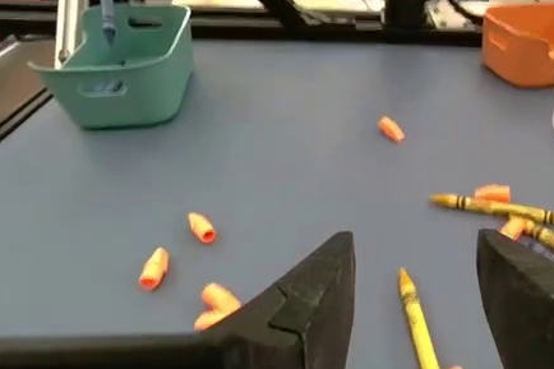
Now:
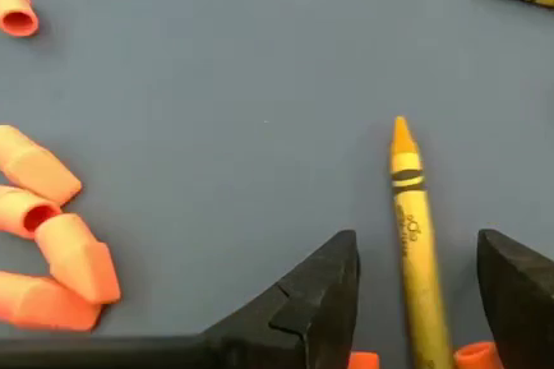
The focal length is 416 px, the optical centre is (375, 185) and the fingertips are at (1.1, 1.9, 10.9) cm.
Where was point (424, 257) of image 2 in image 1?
[423, 335]
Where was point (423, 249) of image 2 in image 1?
[421, 330]
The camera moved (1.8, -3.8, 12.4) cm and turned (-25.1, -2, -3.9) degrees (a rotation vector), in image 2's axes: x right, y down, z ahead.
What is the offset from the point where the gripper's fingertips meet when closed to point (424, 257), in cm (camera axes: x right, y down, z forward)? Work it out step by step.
Same point in image 1: (423, 335)
Lens distortion: small
With the camera's turn undone = (423, 335) rotated by (25.1, 2, 3.9) degrees = (431, 150)
Disparity in y = 150 - 257 = -107 px
Pixels from centre = 150 - 185 = -35 px
Depth = (focal length × move down - pixels from centre × move ahead) / disparity = (416 × (-3.8) - (-35) × 12.4) / (-107) = (-1580.8 - (-434)) / (-107) = -1146.8 / (-107) = 10.7 cm
Right of the camera = (x - centre x) × depth / focal length = (424 - 375) × 10.7 / 416 = 1.3 cm
Down from the camera = (y - centre y) × depth / focal length = (257 - 185) × 10.7 / 416 = 1.9 cm
Offset = (right, down, depth) - fingertips = (1.3, 1.9, 10.7) - (1.1, 1.9, 10.9) = (0.2, 0.0, -0.2) cm
Between the fingers? yes
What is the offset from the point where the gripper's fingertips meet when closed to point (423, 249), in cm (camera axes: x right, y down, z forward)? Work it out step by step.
Same point in image 1: (421, 330)
Lens distortion: small
With the camera's turn undone = (421, 330) rotated by (25.1, 2, 3.9) degrees = (430, 146)
Disparity in y = 146 - 249 = -103 px
Pixels from centre = 146 - 185 = -39 px
Depth = (focal length × move down - pixels from centre × move ahead) / disparity = (416 × (-3.8) - (-39) × 12.4) / (-103) = (-1580.8 - (-483.6)) / (-103) = -1097.2 / (-103) = 10.7 cm
Right of the camera = (x - centre x) × depth / focal length = (423 - 375) × 10.7 / 416 = 1.2 cm
Down from the camera = (y - centre y) × depth / focal length = (249 - 185) × 10.7 / 416 = 1.6 cm
Offset = (right, down, depth) - fingertips = (1.2, 1.6, 10.7) - (1.1, 1.9, 10.9) = (0.1, -0.3, -0.2) cm
Between the fingers? yes
